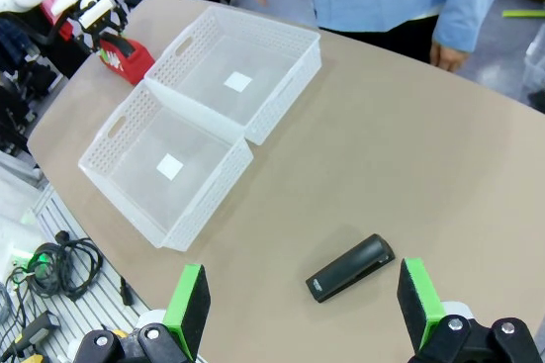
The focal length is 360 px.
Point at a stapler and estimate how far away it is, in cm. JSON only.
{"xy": [350, 266], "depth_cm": 42.5}
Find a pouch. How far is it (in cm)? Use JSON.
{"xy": [124, 57], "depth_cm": 70.3}
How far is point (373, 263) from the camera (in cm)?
42.6
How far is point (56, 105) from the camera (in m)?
0.846
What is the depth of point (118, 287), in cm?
70.4
